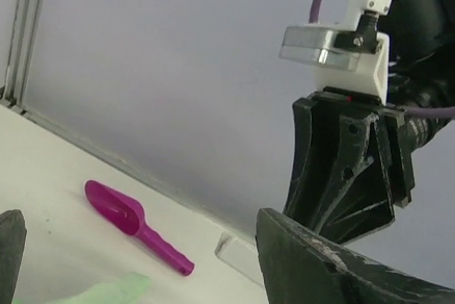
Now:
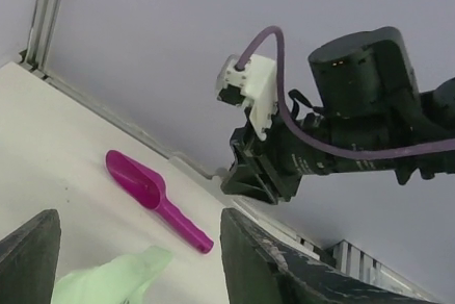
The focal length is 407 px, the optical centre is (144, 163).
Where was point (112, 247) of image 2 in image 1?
[91, 275]
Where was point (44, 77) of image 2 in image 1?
[22, 112]
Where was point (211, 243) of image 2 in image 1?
[192, 265]
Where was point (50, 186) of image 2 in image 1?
[31, 219]
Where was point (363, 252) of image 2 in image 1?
hidden
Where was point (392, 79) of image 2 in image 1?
moved
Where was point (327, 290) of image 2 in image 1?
on the gripper
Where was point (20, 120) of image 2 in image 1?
out of view
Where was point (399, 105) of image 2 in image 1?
moved
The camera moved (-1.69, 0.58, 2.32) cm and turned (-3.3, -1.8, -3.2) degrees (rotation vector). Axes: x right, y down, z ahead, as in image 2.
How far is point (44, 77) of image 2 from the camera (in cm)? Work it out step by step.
Same point in image 1: (22, 112)
Lens distortion: small
Corrected for the turn = (22, 112) rotated by (3.3, 1.8, 3.2) degrees = (38, 82)
Parallax in x = 38 - 44 = -6 px, too small to triangulate
Depth: about 82.5 cm
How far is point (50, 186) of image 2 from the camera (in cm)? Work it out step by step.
Same point in image 1: (31, 219)
Lens distortion: small
Corrected for the turn = (31, 219) rotated by (3.3, 1.8, 3.2) degrees = (43, 189)
Parallax in x = 43 - 50 = -7 px, too small to triangulate
Depth: about 64.0 cm
